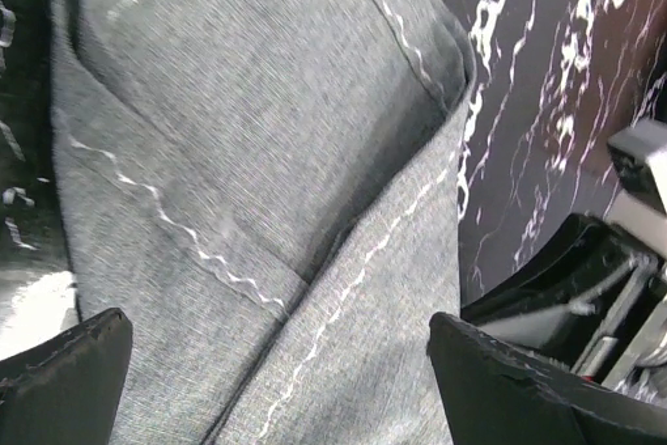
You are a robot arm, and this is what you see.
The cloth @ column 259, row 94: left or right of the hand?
left
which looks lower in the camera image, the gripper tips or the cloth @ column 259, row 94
the gripper tips
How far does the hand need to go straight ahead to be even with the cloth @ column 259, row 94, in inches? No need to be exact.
5 in
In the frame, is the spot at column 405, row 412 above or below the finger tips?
below
